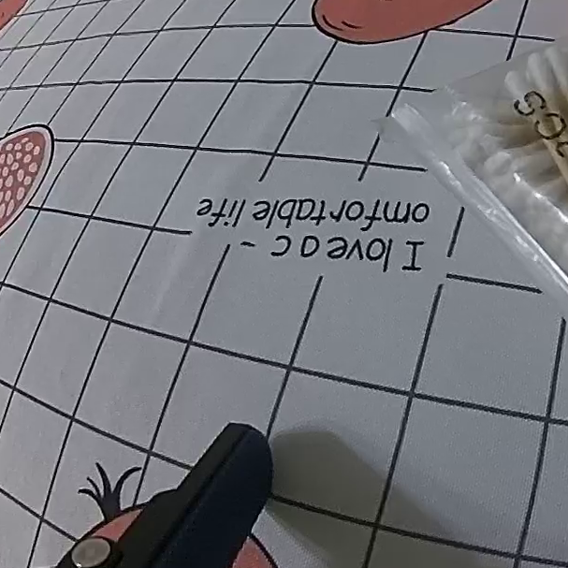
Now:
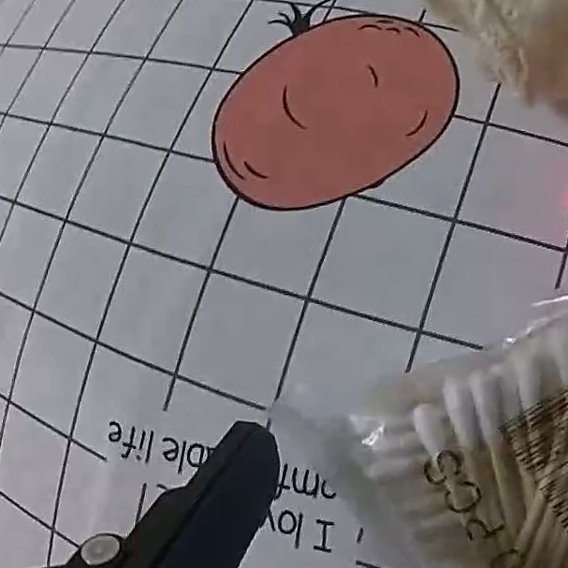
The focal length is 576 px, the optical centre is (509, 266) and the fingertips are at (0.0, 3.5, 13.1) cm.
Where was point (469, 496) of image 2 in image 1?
[555, 125]
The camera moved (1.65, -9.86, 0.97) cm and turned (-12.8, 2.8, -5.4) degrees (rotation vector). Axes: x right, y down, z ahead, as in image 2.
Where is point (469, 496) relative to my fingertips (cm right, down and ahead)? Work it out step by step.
Same point in image 1: (555, 125)
Lens distortion: large, but it has little effect on this depth
Corrected for the turn = (555, 125) rotated by (12.8, -2.8, 5.4) degrees = (550, -17)
Parallax in y = -17 - 496 = -513 px
Pixels from centre = -17 - 266 = -283 px
Depth = (focal length * move down - pixels from centre * move ahead) / parallax = (576 * (-9.86) - (-283) * 0.97) / (-513) = (-5679.36 - (-274.51)) / (-513) = -5404.85 / (-513) = 10.5 cm
Right of the camera: about -0.8 cm
Down from the camera: about 4.4 cm
From the fingertips = (right, down, depth) - fingertips = (-0.8, 4.4, 10.5) - (0.0, 3.5, 13.1) = (-0.8, 0.9, -2.6) cm
Between the fingers? maybe
